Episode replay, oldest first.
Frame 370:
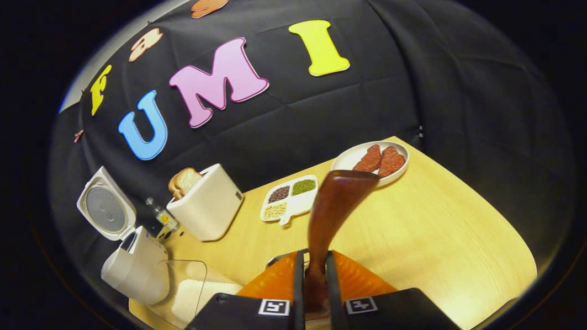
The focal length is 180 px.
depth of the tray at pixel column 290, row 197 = 43 centimeters
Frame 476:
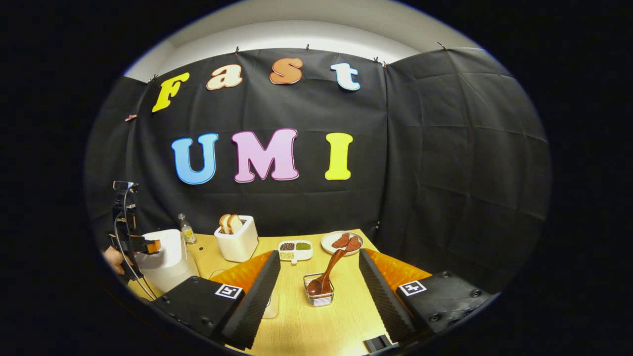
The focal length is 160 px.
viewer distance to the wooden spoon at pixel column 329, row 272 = 38 centimeters
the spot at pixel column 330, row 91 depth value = 82 centimeters
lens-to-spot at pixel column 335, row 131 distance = 86 centimeters
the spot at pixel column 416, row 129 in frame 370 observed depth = 62 centimeters
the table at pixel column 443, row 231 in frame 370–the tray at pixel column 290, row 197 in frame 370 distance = 34 centimeters
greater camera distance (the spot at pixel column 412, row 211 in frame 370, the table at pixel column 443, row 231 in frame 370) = The spot at pixel column 412, row 211 in frame 370
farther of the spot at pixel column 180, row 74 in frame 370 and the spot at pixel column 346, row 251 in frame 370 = The spot at pixel column 180, row 74 in frame 370
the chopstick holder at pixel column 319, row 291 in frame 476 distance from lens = 33 centimeters
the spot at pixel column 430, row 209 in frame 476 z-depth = 68 centimeters
